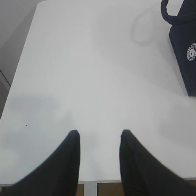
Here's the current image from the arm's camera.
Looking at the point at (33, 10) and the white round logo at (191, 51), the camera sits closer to the white round logo at (191, 51).
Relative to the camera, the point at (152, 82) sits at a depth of 0.402 m.
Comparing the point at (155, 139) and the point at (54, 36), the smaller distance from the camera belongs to the point at (155, 139).
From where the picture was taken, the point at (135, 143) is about 0.100 m away.
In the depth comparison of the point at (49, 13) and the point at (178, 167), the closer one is the point at (178, 167).
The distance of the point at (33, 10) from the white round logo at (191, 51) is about 0.496 m.
